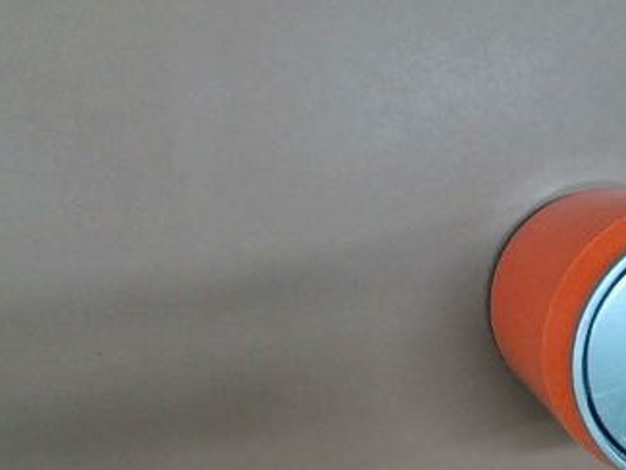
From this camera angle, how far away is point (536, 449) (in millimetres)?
627

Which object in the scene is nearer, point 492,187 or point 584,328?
point 584,328

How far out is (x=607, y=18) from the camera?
0.592m

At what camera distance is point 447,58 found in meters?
0.602

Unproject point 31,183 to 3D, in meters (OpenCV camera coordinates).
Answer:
(-0.232, -0.041, 0.628)

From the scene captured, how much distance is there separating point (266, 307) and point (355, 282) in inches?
3.05

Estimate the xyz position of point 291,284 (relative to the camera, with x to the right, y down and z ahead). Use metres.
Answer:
(-0.017, 0.042, 0.625)

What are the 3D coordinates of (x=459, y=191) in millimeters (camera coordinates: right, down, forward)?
(120, -35, 611)

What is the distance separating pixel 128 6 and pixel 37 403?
13.46 inches

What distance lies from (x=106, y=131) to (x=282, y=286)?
0.190 meters

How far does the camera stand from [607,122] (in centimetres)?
59.9

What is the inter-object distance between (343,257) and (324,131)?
0.103 metres

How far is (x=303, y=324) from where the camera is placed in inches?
24.69

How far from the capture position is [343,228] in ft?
2.028

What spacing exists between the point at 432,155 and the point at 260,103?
14.5 centimetres

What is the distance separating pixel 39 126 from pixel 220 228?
0.169m

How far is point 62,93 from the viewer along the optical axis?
620mm

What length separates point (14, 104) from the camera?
0.623 m

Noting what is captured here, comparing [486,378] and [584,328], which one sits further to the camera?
[486,378]

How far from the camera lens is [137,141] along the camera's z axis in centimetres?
62.0
